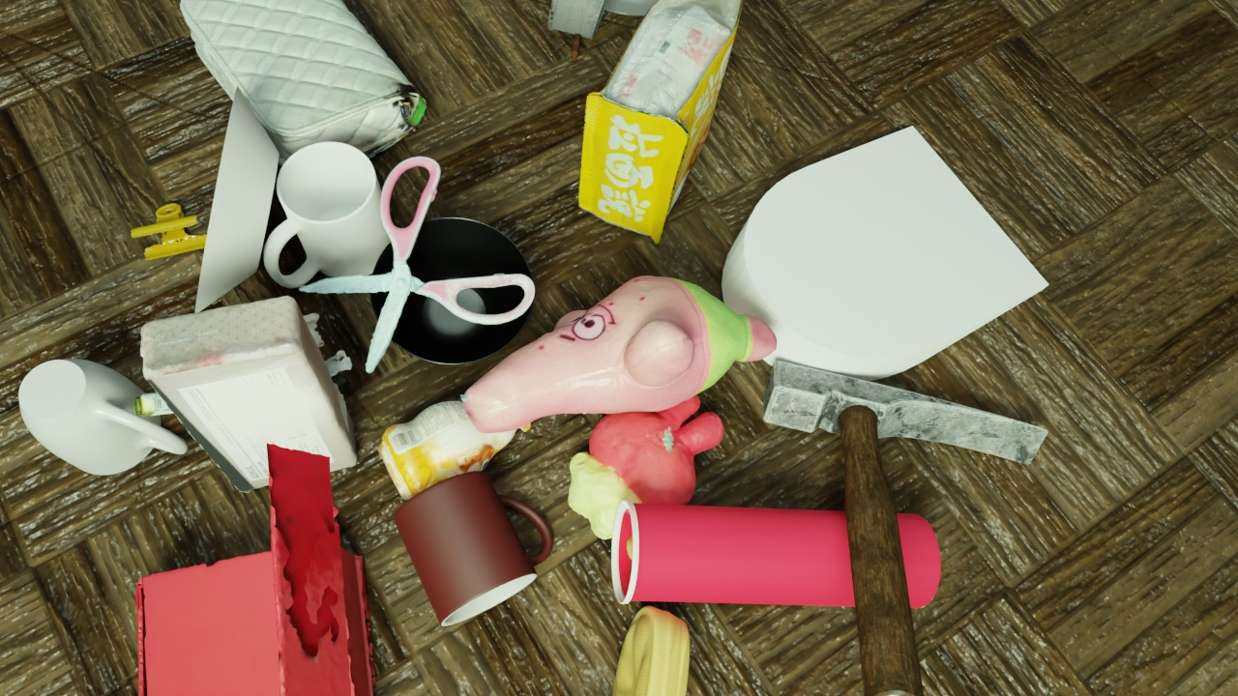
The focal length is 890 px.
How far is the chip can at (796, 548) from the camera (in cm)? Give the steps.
Opposite edges: (610, 550), (941, 559)
Real span parallel to the image plane ≈ 23.3 cm
Apparent span = √((941 − 610)² + (559 − 550)²) = 331 px
Depth = focal length × real span ÷ apparent span = 890 × 23.3 ÷ 331 = 62.6 cm
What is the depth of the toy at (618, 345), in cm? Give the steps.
Opposite edges: (480, 431), (722, 301)
Real span parallel to the image plane ≈ 20.1 cm
Apparent span = √((722 − 480)² + (431 − 301)²) = 275 px
Depth = focal length × real span ÷ apparent span = 890 × 20.1 ÷ 275 = 65.1 cm
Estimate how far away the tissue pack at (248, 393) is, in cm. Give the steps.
Opposite edges: (149, 382), (318, 343)
Real span parallel to the image plane ≈ 11.9 cm
Apparent span = √((318 − 149)² + (382 − 343)²) = 173 px
Depth = focal length × real span ÷ apparent span = 890 × 11.9 ÷ 173 = 61.2 cm
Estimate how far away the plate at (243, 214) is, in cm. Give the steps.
Opposite edges: (238, 90), (197, 311)
Real span parallel to the image plane ≈ 17.2 cm
Apparent span = √((238 − 197)² + (311 − 90)²) = 225 px
Depth = focal length × real span ÷ apparent span = 890 × 17.2 ÷ 225 = 68.0 cm
